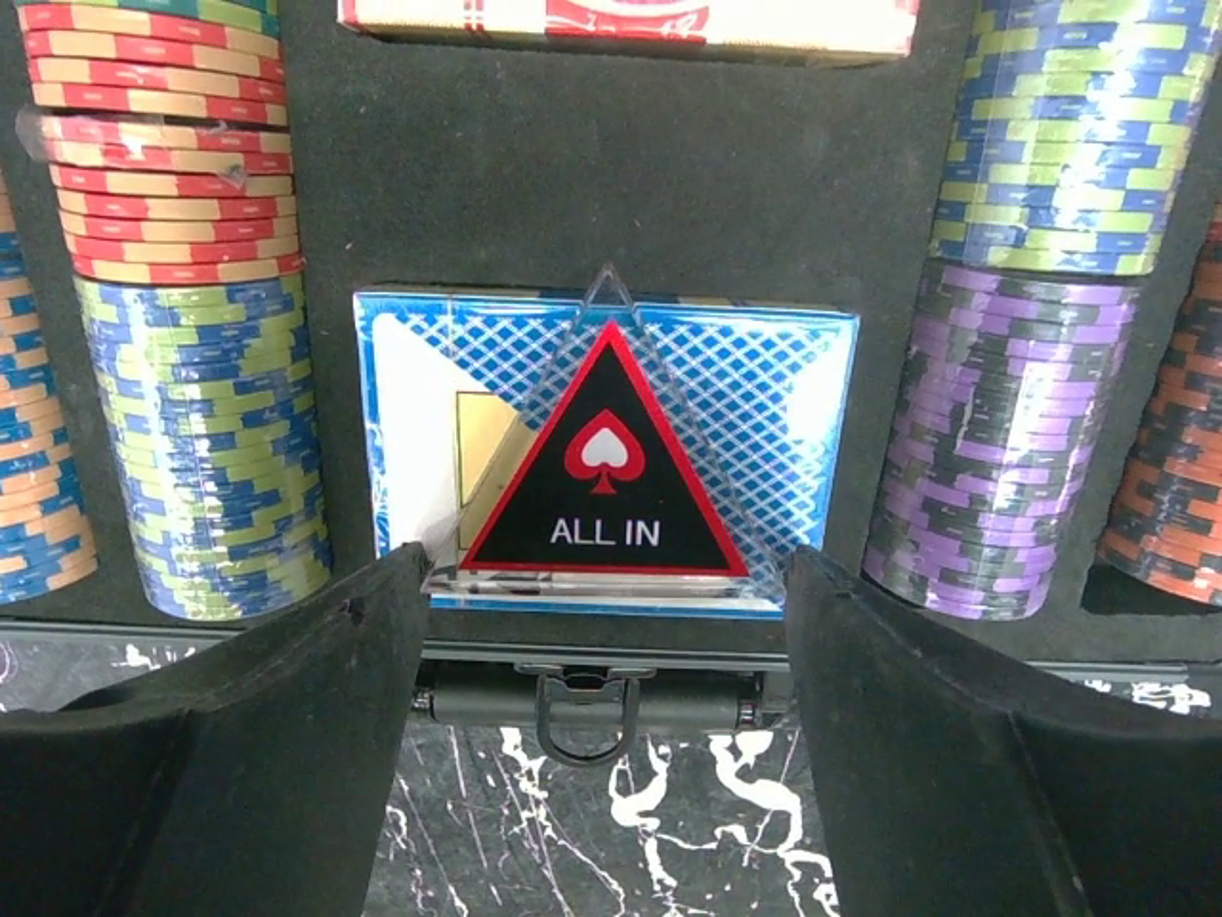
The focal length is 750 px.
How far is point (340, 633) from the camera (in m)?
0.100
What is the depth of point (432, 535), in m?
0.149
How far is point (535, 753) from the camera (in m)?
0.251
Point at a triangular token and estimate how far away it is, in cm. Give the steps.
Pixel: (604, 497)
Edge pixels: (603, 572), (610, 322)
Size in the image = sqrt((610 - 603)^2 + (572 - 322)^2) = 250 px
True size: about 4.8 cm
Distance from the camera = focal length * true size / size in the image = 750 * 4.8 / 250 = 14.4 cm
